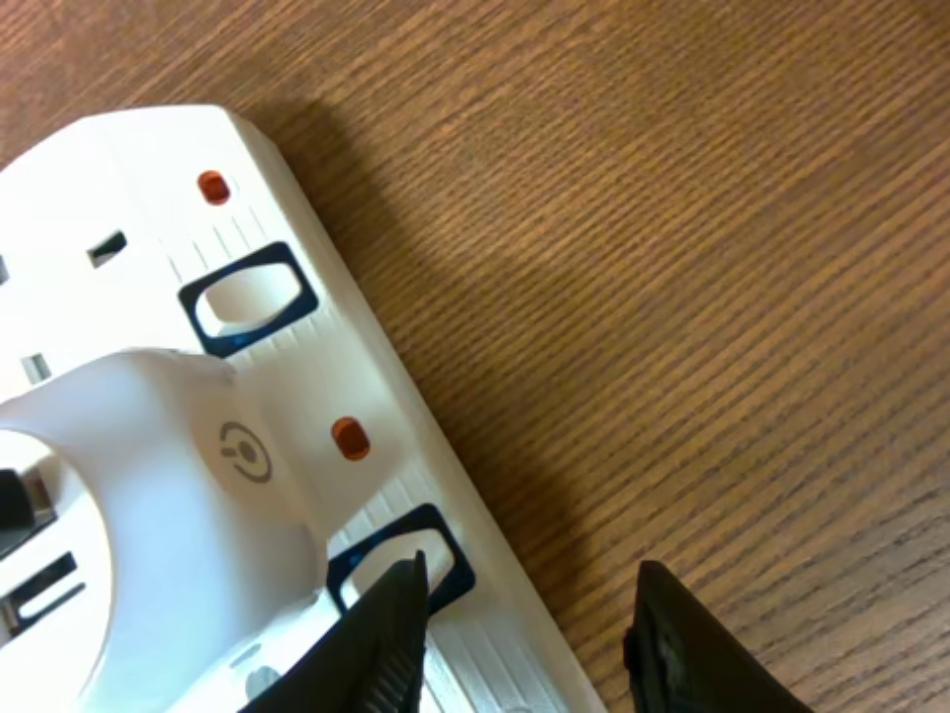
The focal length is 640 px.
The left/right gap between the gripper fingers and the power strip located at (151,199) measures 6.9 cm to the left.
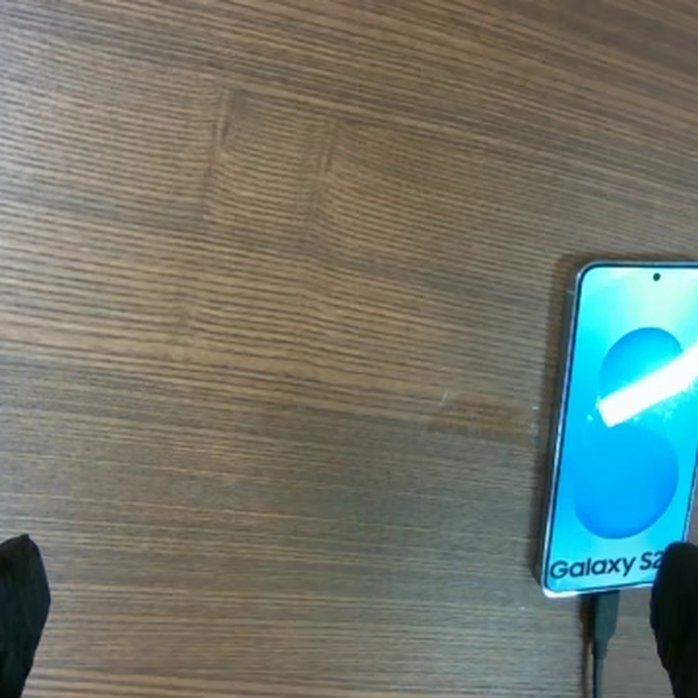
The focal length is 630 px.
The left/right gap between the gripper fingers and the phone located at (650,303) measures 11.7 cm to the right.
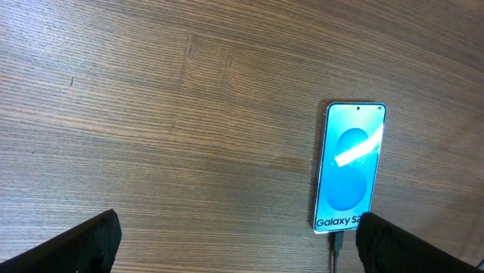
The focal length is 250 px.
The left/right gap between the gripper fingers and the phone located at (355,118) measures 11.6 cm to the right.
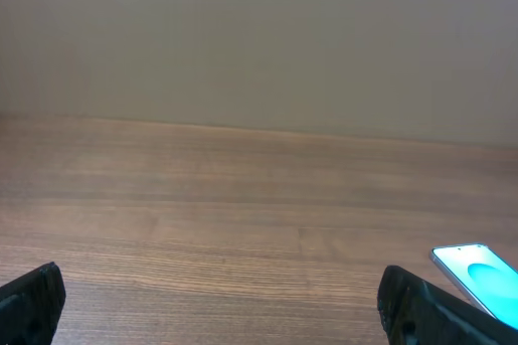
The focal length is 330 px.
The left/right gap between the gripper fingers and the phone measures 25.8 cm to the right.
